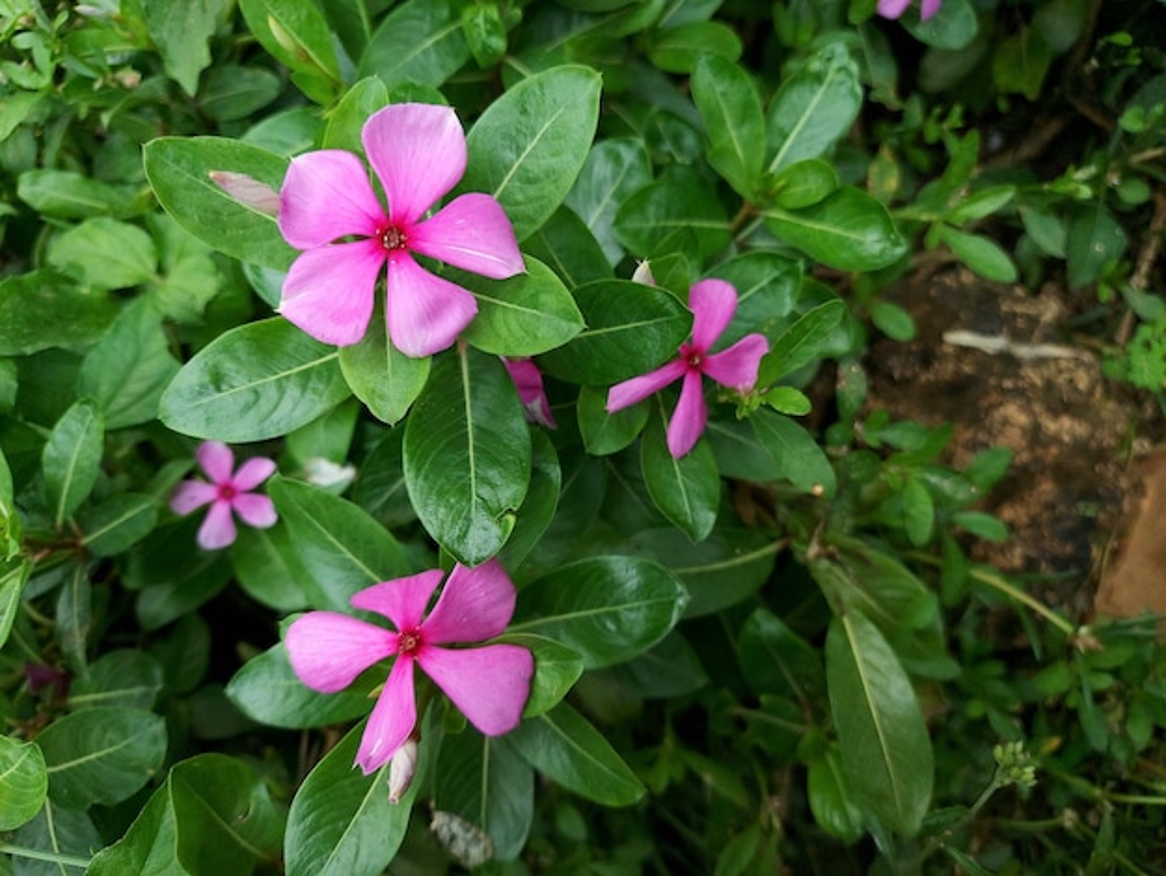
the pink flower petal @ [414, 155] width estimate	2.0 cm
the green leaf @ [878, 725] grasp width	1.9 cm
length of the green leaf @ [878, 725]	5.1 cm
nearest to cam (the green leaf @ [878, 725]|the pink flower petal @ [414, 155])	the pink flower petal
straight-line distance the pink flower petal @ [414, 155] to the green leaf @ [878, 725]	16.5 cm
